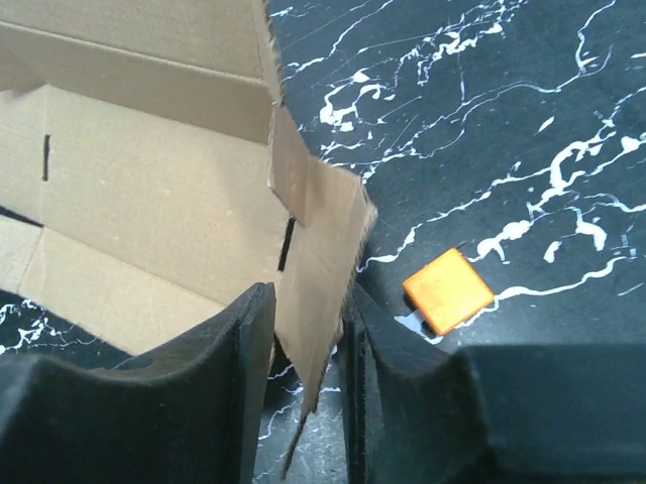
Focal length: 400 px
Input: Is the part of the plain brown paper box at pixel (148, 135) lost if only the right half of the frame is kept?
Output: yes
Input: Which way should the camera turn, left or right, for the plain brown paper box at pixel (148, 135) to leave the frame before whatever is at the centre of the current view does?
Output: right
